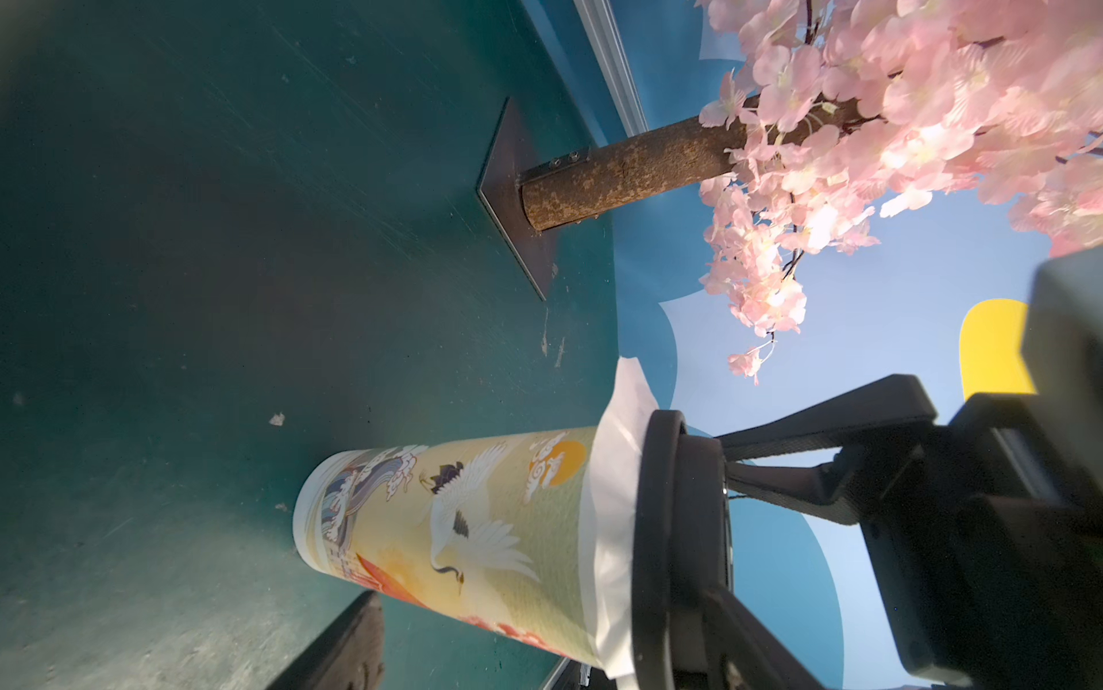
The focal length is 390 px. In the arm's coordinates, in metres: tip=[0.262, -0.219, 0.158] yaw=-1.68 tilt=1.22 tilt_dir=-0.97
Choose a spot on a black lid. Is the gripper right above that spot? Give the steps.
Black lid: at (662, 537)
Spot straight below the gripper: (221, 526)
Error right in the picture ≈ 0.018 m
Error up in the picture ≈ 0.008 m (measured in the arm's xy plane; from this camera angle, the point appears below the landing spot)
Picture right, in the arm's axes = (cos(yaw), sin(yaw)) = (cos(-1.68), sin(-1.68)) = (-0.109, -0.994)
Picture up, in the arm's axes = (-sin(yaw), cos(yaw)) = (0.994, -0.109)
Move = error right * picture right + error up * picture up = 0.018 * (-0.109, -0.994) + 0.008 * (0.994, -0.109) = (0.006, -0.019) m
New position = tip + move = (0.262, -0.219) + (0.006, -0.019) = (0.268, -0.238) m
Length of the move = sqrt(0.006^2 + (-0.019)^2) = 0.01992 m
Lined up (within 0.02 m)? 0.01992 < 0.02, so yes
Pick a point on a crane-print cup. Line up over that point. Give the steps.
Crane-print cup: at (472, 525)
Spot straight below the gripper: (221, 526)
Error right in the picture ≈ 0.022 m
Error up in the picture ≈ 0.005 m
Picture right, in the arm's axes = (cos(yaw), sin(yaw)) = (cos(-1.68), sin(-1.68)) = (-0.109, -0.994)
Picture up, in the arm's axes = (-sin(yaw), cos(yaw)) = (0.994, -0.109)
Move = error right * picture right + error up * picture up = 0.022 * (-0.109, -0.994) + 0.005 * (0.994, -0.109) = (0.003, -0.022) m
New position = tip + move = (0.262, -0.219) + (0.003, -0.022) = (0.265, -0.241) m
Length of the move = sqrt(0.003^2 + (-0.022)^2) = 0.022 m
Already lined up (within 0.02 m)? 0.022 >= 0.02, so no
